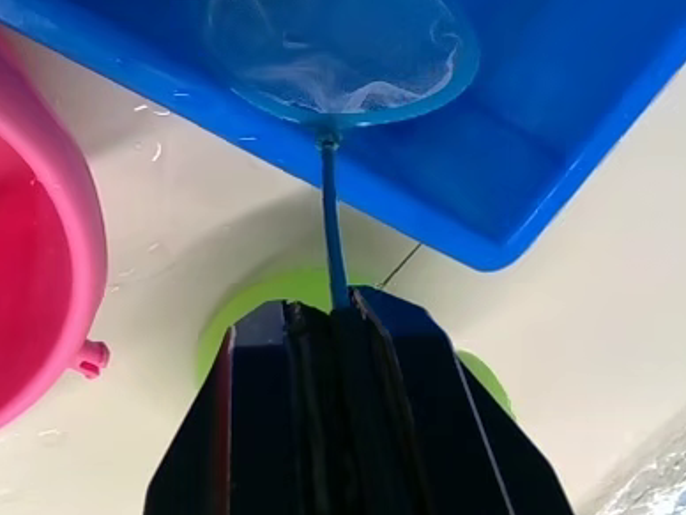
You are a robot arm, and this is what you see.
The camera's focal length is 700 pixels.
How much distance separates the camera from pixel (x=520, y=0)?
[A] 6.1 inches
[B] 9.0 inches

[B] 9.0 inches

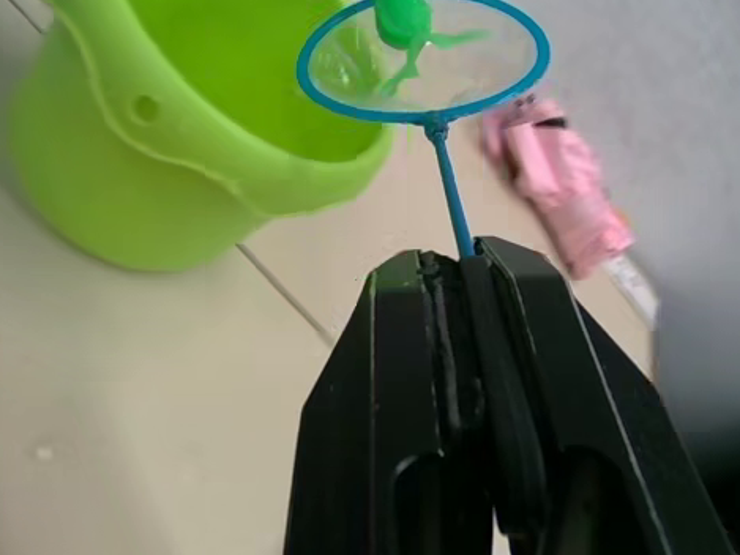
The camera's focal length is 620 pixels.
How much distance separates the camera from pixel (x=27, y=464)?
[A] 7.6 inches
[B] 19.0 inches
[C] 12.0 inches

[A] 7.6 inches

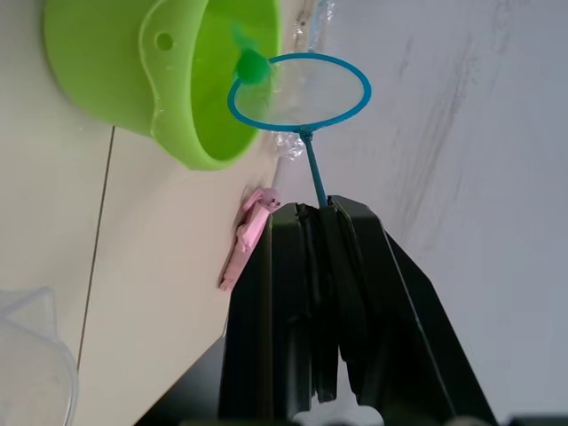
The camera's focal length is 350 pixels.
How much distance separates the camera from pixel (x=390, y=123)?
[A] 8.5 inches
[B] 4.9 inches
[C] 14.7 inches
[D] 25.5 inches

[D] 25.5 inches

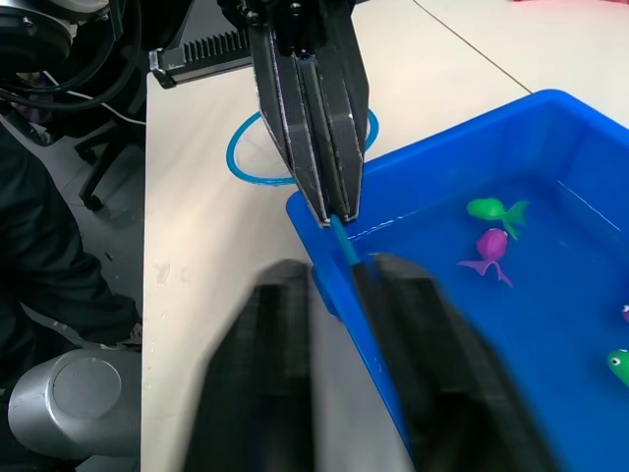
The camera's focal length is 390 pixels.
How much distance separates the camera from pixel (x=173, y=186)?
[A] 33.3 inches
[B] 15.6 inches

[B] 15.6 inches

